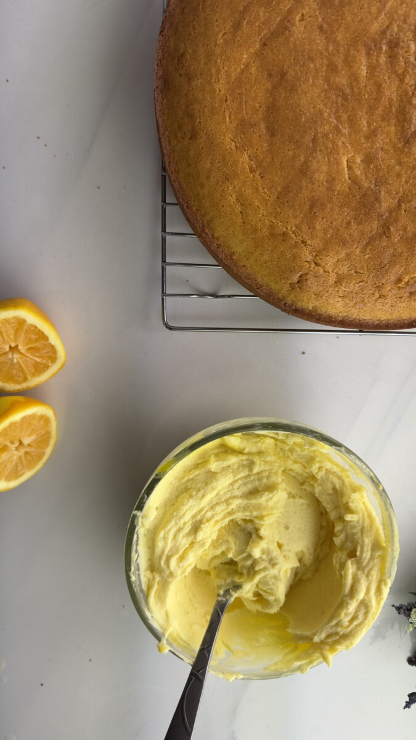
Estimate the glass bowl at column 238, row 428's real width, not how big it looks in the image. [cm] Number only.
16
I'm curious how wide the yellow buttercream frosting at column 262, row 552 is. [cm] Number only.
15
